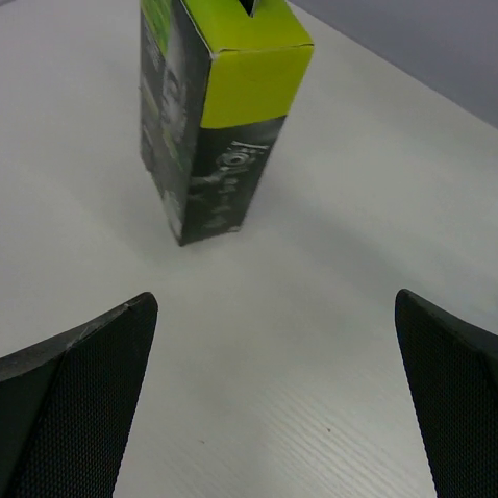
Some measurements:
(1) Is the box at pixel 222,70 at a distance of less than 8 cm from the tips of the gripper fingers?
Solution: No
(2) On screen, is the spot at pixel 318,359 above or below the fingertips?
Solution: Below
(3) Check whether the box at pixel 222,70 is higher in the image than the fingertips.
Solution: Yes
